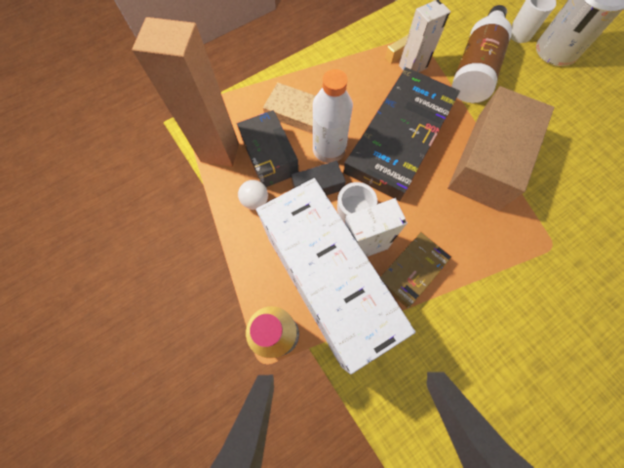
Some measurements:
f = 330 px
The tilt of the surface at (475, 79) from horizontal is 90°.
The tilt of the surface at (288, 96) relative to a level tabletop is 0°.
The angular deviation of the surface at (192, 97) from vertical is 0°.
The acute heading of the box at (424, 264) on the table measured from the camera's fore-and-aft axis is 44°.
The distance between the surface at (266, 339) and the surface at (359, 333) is 9 cm.
